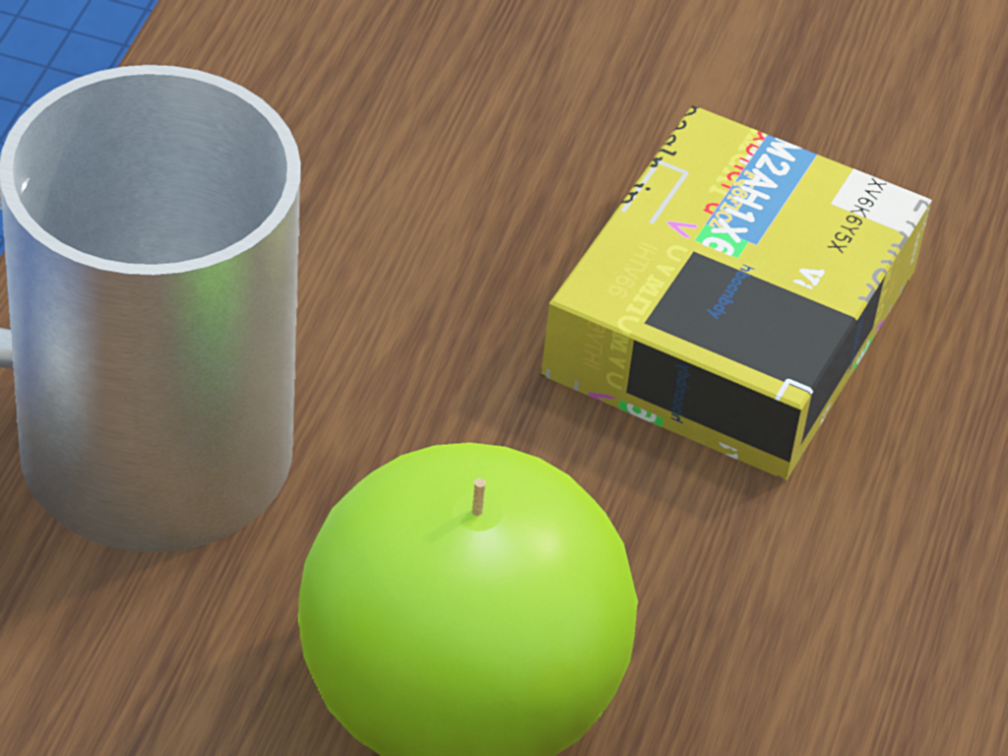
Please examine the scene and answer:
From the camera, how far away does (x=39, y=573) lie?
2.537ft

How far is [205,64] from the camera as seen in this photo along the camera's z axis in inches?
35.48

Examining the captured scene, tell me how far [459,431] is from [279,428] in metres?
0.058

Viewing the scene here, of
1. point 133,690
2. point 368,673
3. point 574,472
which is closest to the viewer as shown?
point 368,673

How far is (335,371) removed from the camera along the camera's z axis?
825mm

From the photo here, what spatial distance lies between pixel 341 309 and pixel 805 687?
6.61 inches

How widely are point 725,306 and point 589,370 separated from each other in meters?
0.040

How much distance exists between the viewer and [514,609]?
0.692 m

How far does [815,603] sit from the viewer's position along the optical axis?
30.85 inches

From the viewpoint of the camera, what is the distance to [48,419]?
29.80 inches

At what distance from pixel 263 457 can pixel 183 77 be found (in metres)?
0.096

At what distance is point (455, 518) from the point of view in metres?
0.700

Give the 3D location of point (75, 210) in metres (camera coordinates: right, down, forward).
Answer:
(-0.106, -0.041, 0.774)

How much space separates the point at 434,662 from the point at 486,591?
2.0cm

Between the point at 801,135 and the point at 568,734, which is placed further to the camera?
the point at 801,135

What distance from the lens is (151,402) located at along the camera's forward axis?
0.738 meters

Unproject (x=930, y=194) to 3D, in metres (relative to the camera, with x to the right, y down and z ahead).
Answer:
(0.121, -0.052, 0.886)

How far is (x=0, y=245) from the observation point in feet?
6.258

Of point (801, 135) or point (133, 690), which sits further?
point (801, 135)

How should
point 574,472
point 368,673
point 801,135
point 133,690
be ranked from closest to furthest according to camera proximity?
point 368,673, point 133,690, point 574,472, point 801,135

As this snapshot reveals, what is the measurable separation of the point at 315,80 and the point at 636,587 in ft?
0.659

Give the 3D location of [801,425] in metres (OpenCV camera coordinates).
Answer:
(0.076, 0.012, 0.798)
